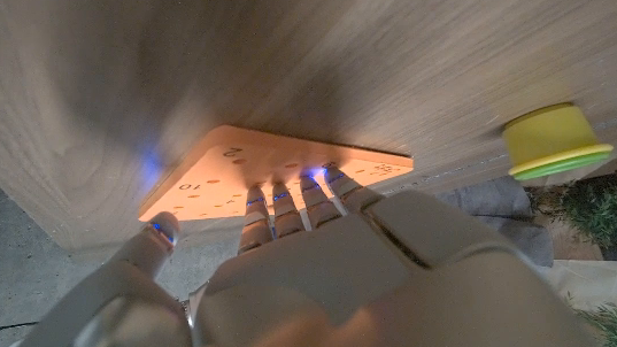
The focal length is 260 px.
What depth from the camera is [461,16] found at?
93mm

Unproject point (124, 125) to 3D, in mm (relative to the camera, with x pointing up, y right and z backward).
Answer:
(20, -82, -107)

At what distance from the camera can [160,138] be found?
0.404 feet

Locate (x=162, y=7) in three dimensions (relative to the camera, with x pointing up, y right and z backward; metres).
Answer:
(0.040, -0.038, -0.062)

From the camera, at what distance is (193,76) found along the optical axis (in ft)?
0.291

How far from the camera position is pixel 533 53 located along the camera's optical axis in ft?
0.412

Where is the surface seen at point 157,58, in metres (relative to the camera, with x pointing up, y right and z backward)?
(0.034, -0.048, -0.077)

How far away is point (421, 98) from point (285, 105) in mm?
75

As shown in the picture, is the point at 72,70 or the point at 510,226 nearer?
the point at 72,70

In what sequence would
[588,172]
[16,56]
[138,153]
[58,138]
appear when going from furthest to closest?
[588,172]
[138,153]
[58,138]
[16,56]

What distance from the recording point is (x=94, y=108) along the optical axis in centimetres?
9.2

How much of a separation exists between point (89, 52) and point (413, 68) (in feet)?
0.391

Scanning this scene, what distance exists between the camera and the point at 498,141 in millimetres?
273

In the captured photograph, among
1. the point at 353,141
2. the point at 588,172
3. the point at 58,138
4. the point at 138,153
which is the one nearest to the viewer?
the point at 58,138

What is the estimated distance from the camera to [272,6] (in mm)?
71

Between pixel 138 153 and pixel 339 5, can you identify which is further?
pixel 138 153

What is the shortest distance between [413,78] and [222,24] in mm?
90

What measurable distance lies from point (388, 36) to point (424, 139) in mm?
140

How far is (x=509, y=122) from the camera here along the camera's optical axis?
216mm

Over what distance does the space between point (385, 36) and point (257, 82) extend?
49 millimetres

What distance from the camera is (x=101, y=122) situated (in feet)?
0.330

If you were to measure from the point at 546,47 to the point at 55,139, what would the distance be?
22.2 cm

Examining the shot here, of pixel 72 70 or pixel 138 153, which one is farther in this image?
pixel 138 153
